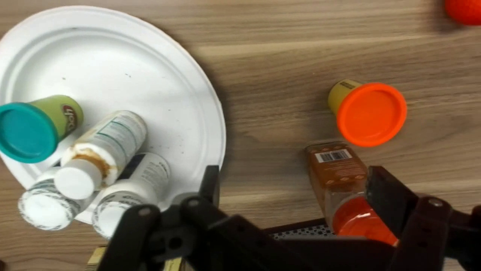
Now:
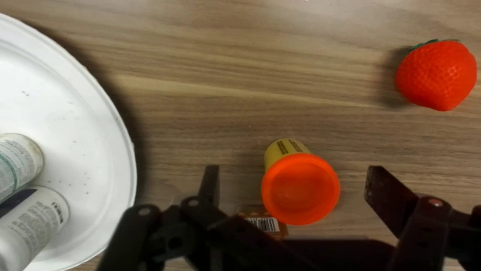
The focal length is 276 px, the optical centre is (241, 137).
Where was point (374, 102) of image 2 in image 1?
[425, 32]
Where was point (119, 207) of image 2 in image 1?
[213, 161]
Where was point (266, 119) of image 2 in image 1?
[328, 64]
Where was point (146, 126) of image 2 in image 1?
[225, 88]
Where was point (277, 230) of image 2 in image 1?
[350, 157]
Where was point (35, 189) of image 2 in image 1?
[144, 154]
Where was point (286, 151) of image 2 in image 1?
[353, 86]
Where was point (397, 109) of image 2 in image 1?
[447, 35]
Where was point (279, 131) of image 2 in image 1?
[339, 74]
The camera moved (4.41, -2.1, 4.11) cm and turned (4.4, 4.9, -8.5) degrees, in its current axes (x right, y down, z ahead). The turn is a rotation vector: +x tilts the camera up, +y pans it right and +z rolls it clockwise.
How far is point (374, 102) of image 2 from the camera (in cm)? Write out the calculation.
Same point in image 1: (425, 32)
Lens distortion: small
With the camera's turn undone = (425, 32) rotated by (-4.4, -4.9, 8.5) degrees = (400, 85)
Disparity in x = 400 − 374 = 26 px
Pixels from centre = 400 − 241 = 159 px
Depth = (focal length × move right − pixels from centre × move ahead) / disparity = (276 × 4.41 − 159 × 4.11) / 26 = (1217.16 − 653.49) / 26 = 563.67 / 26 = 21.7 cm
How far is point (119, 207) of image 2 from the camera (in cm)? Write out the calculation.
Same point in image 1: (213, 161)
Lens distortion: small
With the camera's turn undone = (213, 161) rotated by (-4.4, -4.9, 8.5) degrees = (184, 177)
Disparity in x = 184 − 119 = 65 px
Pixels from centre = 184 − 241 = -57 px
Depth = (focal length × move right − pixels from centre × move ahead) / disparity = (276 × 4.41 − (-57) × 4.11) / 65 = (1217.16 − (-234.27)) / 65 = 1451.43 / 65 = 22.3 cm
